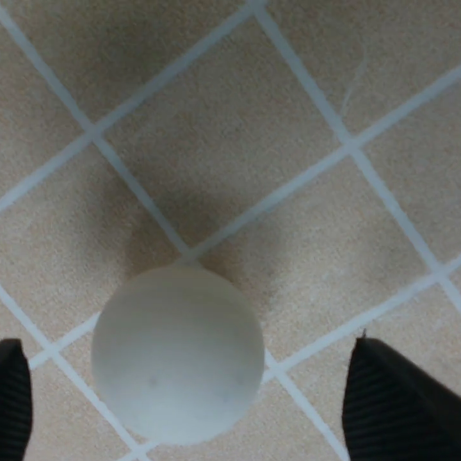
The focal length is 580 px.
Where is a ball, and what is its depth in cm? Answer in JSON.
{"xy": [176, 333], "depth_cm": 11.6}
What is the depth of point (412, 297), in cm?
14.5
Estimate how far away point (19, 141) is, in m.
0.14
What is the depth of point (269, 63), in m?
0.13
